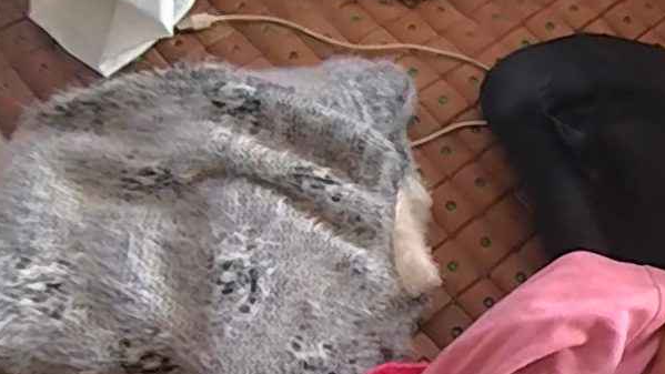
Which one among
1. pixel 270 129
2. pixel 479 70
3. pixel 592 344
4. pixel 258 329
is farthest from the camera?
pixel 479 70

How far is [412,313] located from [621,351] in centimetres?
14.8

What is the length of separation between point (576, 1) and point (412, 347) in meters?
0.352

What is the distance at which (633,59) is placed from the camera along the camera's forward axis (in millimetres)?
568

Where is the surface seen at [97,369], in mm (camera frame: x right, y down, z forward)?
(-136, 109, 441)

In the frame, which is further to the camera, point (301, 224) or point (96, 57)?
point (96, 57)

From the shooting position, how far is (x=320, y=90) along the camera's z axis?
498 mm

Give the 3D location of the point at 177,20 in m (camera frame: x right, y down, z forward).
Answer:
(-0.121, -0.133, 0.602)

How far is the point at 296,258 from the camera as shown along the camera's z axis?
1.437ft

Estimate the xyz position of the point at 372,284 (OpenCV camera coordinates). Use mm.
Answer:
(26, 61, 436)

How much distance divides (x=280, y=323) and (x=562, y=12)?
372 mm

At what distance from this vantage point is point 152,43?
0.595 m

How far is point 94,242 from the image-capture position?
458 mm

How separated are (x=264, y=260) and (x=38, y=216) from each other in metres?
0.141

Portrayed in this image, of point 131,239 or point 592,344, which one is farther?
point 131,239

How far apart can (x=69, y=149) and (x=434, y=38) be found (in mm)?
294

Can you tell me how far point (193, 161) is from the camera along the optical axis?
1.526 ft

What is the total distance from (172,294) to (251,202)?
0.072 m

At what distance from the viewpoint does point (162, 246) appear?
455mm

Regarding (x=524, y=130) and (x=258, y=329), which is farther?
(x=524, y=130)

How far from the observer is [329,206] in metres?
0.453

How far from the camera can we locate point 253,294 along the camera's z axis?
0.428m

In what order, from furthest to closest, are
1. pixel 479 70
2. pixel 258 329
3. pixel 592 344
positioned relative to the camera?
1. pixel 479 70
2. pixel 258 329
3. pixel 592 344
